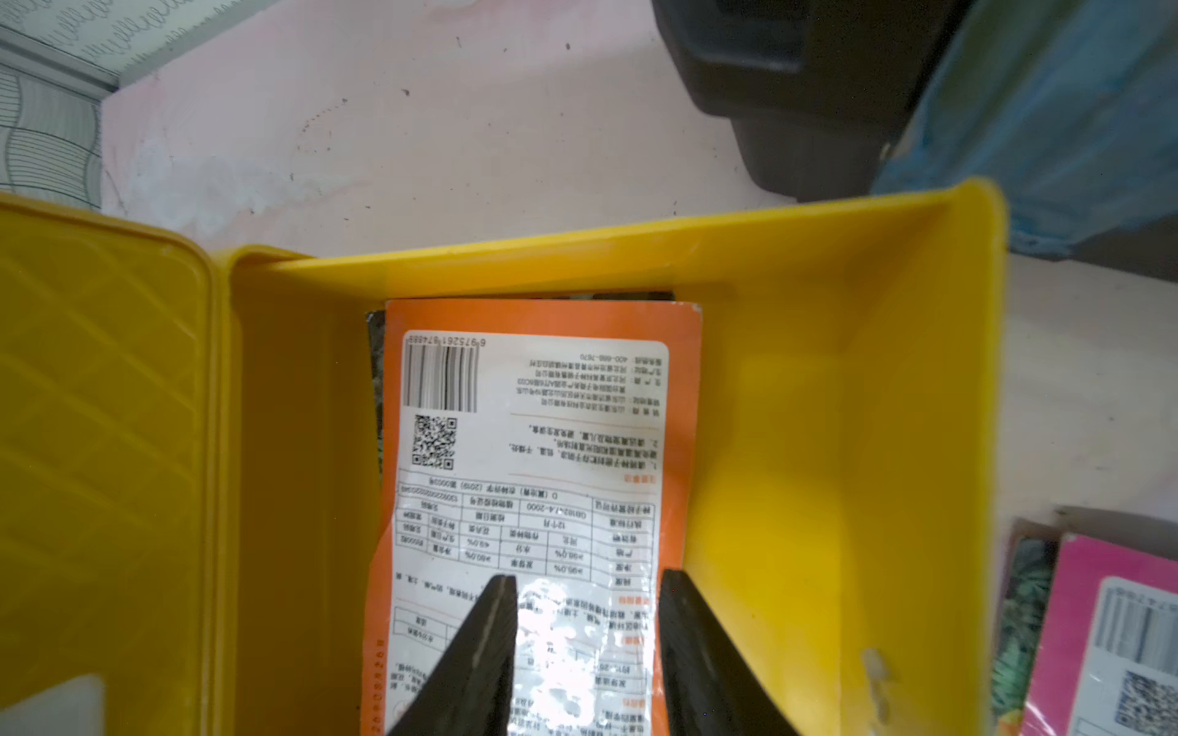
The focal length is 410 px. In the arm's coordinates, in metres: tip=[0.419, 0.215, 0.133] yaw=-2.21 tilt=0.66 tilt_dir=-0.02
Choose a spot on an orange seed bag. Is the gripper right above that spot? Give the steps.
Orange seed bag: pixel (529, 459)
Spot straight below the gripper: (631, 545)
Error right in the image ≈ -0.032 m
Error up in the image ≈ 0.023 m
Image right, in the arm's axes = (cos(yaw), sin(yaw)) = (cos(-2.21), sin(-2.21)) = (-0.597, -0.803)
Image up, in the arm's axes = (-sin(yaw), cos(yaw)) = (0.803, -0.597)
Move = error right × image right + error up × image up = -0.032 × (-0.597, -0.803) + 0.023 × (0.803, -0.597) = (0.038, 0.012) m
New position = tip + move = (0.419, 0.215) + (0.038, 0.012) = (0.457, 0.227) m
Distance to move = √(0.038² + 0.012²) = 0.040 m
Lined up (within 0.02 m)? 0.040 ≥ 0.02, so no
